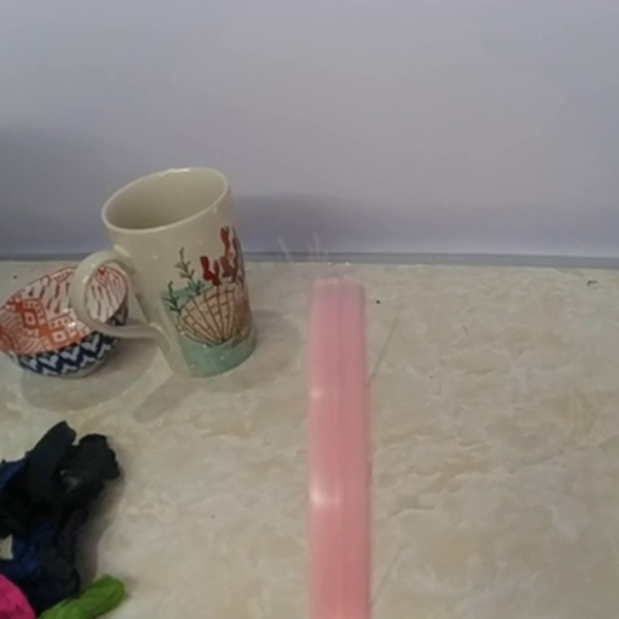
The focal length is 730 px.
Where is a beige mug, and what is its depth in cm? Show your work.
Pixel: (187, 327)
Opposite edges: (140, 179), (171, 367)
Span in the image = sqrt((171 - 140)**2 + (367 - 179)**2) = 191 px
Actual span ~ 14.6 cm
Distance = focal length * actual span / span in the image = 730 * 14.6 / 191 = 55.8 cm
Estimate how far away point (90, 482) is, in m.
0.458
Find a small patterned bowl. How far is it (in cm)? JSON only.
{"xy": [36, 328], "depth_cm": 59.8}
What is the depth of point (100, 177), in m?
0.698
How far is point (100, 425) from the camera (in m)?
0.531
